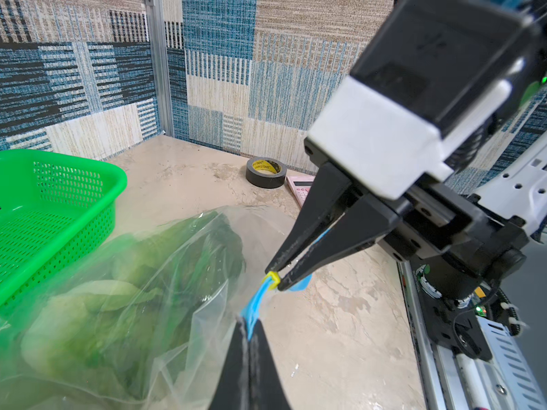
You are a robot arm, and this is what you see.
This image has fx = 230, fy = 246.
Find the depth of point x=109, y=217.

About 34.7 cm.

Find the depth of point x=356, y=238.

About 13.5 cm.

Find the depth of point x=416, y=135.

About 7.3 cm.

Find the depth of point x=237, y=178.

About 59.2 cm.

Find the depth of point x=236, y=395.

About 6.1 cm.

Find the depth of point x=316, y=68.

About 56.7 cm.

